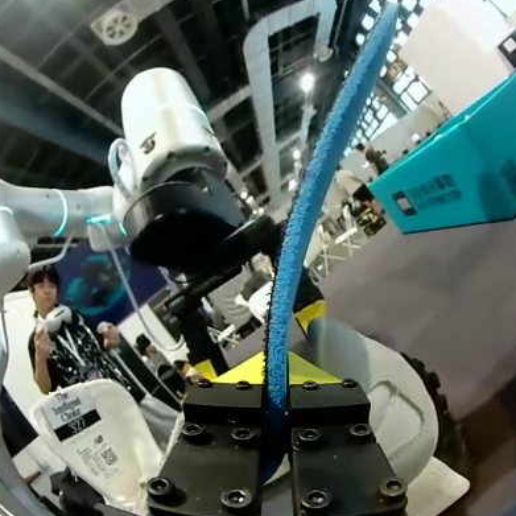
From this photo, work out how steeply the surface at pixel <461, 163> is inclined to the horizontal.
89°
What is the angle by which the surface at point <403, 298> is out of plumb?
90°
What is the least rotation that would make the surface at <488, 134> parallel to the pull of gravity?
1°
